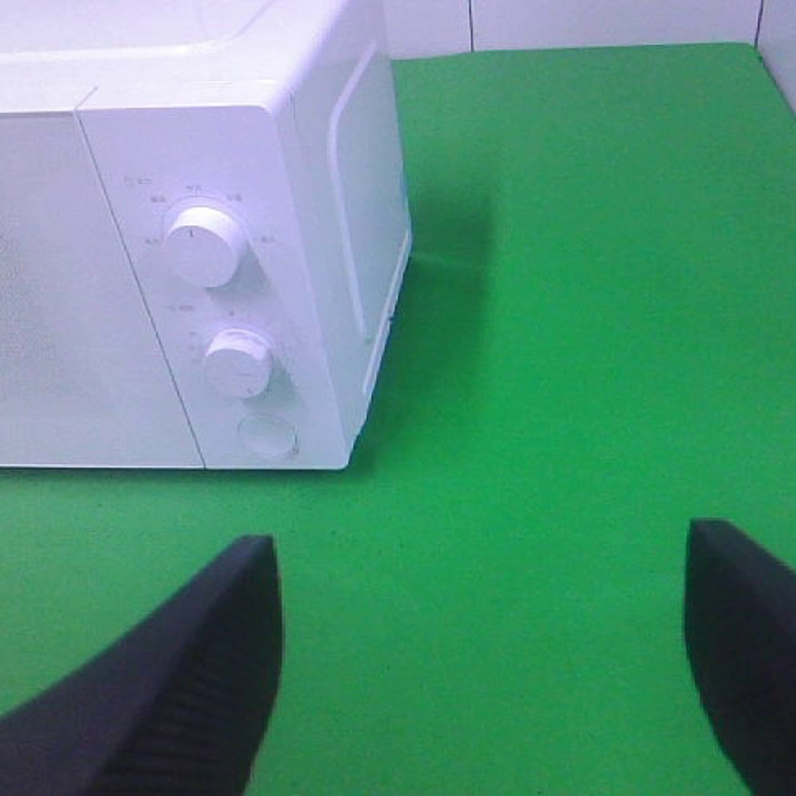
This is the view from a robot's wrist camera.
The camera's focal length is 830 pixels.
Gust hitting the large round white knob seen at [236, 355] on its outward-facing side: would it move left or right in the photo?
right

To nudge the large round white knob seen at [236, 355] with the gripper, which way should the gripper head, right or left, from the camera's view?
left

